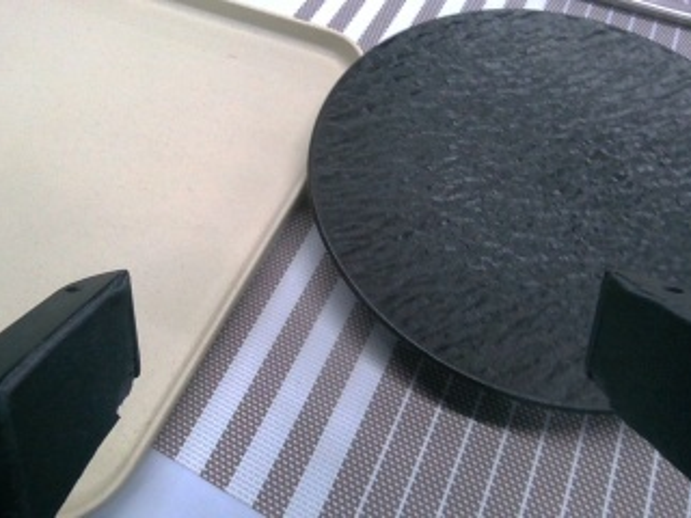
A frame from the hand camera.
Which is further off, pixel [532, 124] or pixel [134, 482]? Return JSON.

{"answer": "pixel [532, 124]"}

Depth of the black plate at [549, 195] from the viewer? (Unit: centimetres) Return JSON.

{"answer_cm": 21.7}

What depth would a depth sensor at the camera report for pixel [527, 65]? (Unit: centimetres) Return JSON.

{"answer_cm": 24.7}

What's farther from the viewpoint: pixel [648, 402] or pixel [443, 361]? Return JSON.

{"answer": "pixel [443, 361]"}

